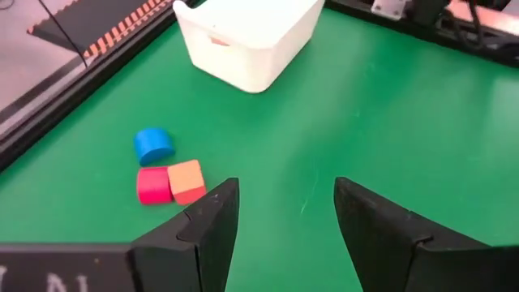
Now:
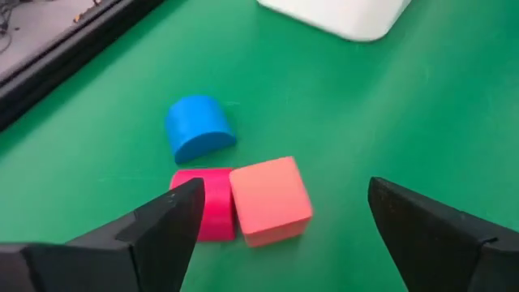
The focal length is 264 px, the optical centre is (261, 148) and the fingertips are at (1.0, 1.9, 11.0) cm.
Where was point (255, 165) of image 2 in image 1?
[179, 164]
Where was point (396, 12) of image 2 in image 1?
[272, 76]
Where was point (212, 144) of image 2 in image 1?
[160, 154]
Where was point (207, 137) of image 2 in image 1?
[157, 150]
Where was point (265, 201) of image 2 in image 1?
[183, 180]
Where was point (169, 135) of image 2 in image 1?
[136, 149]
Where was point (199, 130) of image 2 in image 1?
[152, 147]
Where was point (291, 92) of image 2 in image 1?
[210, 124]
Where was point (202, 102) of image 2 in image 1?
[154, 132]
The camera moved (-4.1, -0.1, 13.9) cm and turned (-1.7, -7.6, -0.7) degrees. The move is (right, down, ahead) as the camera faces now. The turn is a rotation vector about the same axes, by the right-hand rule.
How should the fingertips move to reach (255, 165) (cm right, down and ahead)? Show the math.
Match in image 1: (179, 164)
Lens distortion: small
Without the rotation = (179, 164) rotated by (1.7, 7.6, 0.7) degrees = (216, 155)
Shift in x = 216 - 255 = -39 px
Pixels from centre = 216 - 261 = -45 px
Depth = (focal length * move right - pixels from centre * move ahead) / shift = (264 * (-4.1) - (-45) * 13.9) / (-39) = (-1082.4 - (-625.5)) / (-39) = -456.9 / (-39) = 11.7 cm
Right of the camera = (x - centre x) * depth / focal length = (255 - 261) * 11.7 / 264 = -0.3 cm
Down from the camera = (y - centre y) * depth / focal length = (165 - 148) * 11.7 / 264 = 0.8 cm
From the fingertips = (right, down, depth) - fingertips = (-0.3, 0.8, 11.7) - (1.0, 1.9, 11.0) = (-1.3, -1.1, 0.7) cm
Would closing now pinch that exact spot? maybe
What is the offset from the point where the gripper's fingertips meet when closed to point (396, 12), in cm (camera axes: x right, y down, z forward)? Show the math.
Match in image 1: (272, 76)
Lens distortion: small
Without the rotation = (272, 76) rotated by (1.7, 7.6, 0.7) degrees = (309, 67)
Shift in x = 309 - 396 = -87 px
Pixels from centre = 309 - 261 = 48 px
Depth = (focal length * move right - pixels from centre * move ahead) / shift = (264 * (-4.1) - 48 * 13.9) / (-87) = (-1082.4 - 667.2) / (-87) = -1749.6 / (-87) = 20.1 cm
Right of the camera: about 10.4 cm
Down from the camera: about -10.5 cm
From the fingertips = (right, down, depth) - fingertips = (10.4, -10.5, 20.1) - (1.0, 1.9, 11.0) = (9.4, -12.4, 9.1) cm
Would closing now pinch that exact spot? no
